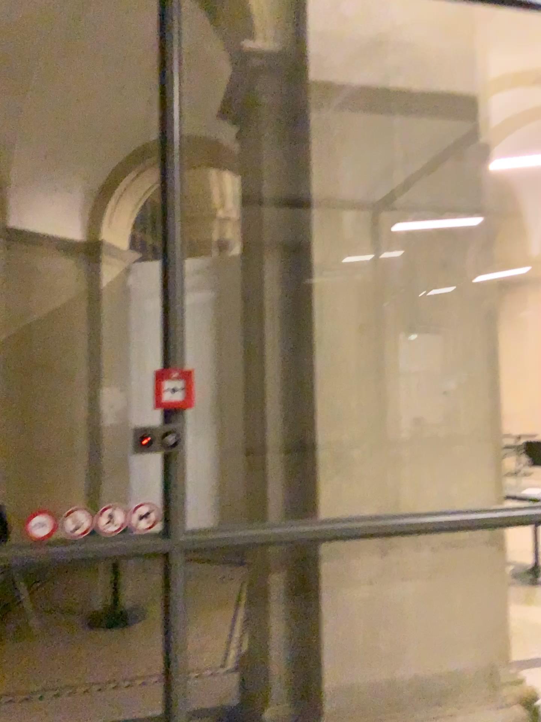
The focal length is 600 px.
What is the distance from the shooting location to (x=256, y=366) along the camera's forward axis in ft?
9.11

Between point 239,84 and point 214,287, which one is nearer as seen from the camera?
point 214,287

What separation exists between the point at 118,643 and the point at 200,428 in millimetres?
2513

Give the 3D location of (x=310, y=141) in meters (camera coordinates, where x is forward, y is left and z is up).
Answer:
(2.67, -0.18, 0.94)

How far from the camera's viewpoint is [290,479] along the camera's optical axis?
2721 mm

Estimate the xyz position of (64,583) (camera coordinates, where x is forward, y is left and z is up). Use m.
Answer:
(4.75, 1.62, -1.83)

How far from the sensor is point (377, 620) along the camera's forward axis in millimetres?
2609

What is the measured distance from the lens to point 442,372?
2.76 metres

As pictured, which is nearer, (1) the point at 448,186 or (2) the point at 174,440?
(2) the point at 174,440

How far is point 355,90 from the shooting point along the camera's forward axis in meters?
2.72

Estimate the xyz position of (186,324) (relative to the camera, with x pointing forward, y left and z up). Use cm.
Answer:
(209, 29, 10)

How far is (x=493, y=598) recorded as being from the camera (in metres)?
2.87

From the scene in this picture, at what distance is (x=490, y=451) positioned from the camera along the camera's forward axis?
284 cm

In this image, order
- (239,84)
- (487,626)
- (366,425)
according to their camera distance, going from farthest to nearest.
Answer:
(239,84) → (487,626) → (366,425)

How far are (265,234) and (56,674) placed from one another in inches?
110

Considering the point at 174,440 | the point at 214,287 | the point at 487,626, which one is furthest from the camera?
the point at 487,626

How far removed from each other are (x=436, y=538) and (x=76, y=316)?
182cm

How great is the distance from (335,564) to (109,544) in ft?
3.51

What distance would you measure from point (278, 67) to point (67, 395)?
180 centimetres

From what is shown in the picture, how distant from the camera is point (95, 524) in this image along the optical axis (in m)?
1.95

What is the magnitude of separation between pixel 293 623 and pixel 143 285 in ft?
5.40

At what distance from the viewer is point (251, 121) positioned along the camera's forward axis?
2.89 m
